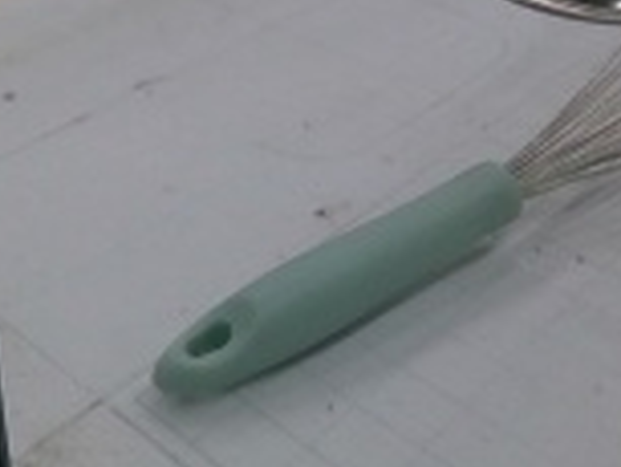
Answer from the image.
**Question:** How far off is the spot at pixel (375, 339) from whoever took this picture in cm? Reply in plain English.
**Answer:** Around 26.3 cm.

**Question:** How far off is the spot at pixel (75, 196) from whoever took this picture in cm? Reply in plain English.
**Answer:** Around 32.2 cm.

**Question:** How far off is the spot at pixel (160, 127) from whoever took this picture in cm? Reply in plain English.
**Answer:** Around 35.8 cm.

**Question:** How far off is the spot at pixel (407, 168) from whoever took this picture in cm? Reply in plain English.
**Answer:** Around 33.5 cm.

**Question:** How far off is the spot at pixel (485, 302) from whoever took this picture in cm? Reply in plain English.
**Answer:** Around 27.6 cm.

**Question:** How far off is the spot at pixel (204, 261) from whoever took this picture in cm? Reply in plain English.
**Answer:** Around 29.2 cm.

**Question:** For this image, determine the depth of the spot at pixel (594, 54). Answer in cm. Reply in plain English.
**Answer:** Maybe 40.6 cm.

